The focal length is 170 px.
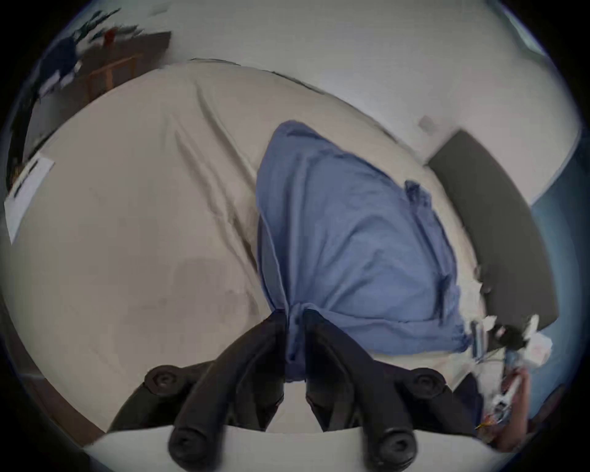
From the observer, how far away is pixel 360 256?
24.8 cm

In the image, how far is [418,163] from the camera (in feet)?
3.051

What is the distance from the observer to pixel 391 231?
322 millimetres

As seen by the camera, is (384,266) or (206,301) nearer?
(206,301)

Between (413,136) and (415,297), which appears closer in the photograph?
(415,297)

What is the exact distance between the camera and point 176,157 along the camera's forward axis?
21.5 cm

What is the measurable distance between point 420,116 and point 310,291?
4.928 feet

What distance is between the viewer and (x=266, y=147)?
307mm

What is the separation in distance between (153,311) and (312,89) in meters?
1.188

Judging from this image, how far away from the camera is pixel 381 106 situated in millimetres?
914

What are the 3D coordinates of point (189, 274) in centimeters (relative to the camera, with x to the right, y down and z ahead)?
(-11.0, 3.9, 15.9)

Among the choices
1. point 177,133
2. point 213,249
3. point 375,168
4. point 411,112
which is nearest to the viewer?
point 213,249

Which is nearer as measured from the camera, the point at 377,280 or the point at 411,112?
the point at 377,280

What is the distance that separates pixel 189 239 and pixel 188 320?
0.290 feet

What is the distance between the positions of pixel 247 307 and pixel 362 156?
20.65 inches

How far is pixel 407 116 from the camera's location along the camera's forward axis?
2.996 feet

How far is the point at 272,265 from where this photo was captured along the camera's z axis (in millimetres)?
188

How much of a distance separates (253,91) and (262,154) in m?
0.419

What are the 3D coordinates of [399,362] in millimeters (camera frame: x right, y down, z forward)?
(162, 196, 193)

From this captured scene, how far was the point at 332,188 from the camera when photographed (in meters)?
0.306

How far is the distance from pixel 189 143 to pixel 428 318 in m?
0.549

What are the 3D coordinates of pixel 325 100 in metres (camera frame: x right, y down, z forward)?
(0.166, -0.744, 0.752)

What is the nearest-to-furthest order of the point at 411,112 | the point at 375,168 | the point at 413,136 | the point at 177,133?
1. the point at 177,133
2. the point at 375,168
3. the point at 411,112
4. the point at 413,136
